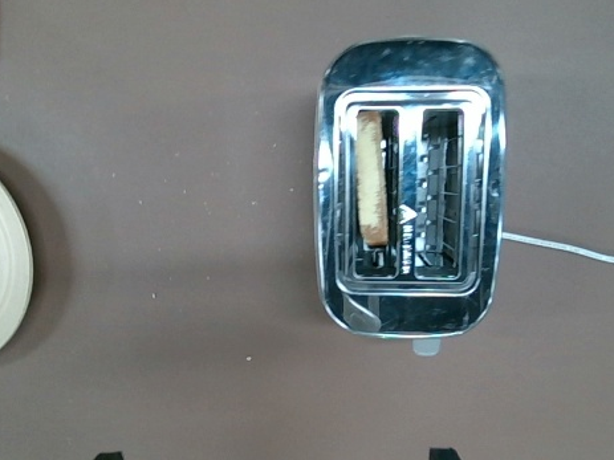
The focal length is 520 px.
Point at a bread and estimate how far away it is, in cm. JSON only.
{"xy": [374, 195], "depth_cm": 39.8}
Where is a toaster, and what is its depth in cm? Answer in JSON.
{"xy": [407, 203], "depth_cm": 42.6}
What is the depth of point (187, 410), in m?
0.674
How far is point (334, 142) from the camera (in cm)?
42.4
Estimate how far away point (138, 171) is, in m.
0.624
